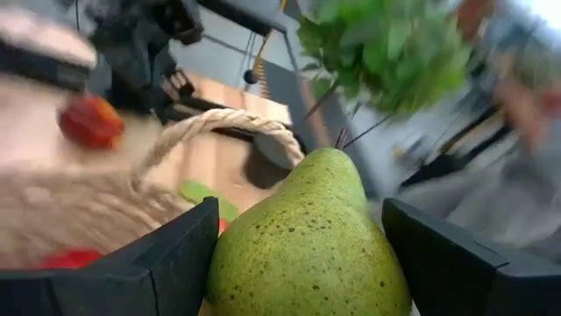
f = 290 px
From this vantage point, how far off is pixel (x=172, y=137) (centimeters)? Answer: 17.2 centimetres.
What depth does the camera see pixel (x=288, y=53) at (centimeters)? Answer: 321.3 centimetres.
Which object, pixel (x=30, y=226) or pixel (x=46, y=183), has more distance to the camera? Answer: Pixel (x=30, y=226).
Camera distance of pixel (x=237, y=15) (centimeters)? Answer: 76.4 centimetres.
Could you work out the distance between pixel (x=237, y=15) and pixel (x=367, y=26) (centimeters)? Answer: 56.8 centimetres.
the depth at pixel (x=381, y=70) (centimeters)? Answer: 32.0 centimetres.
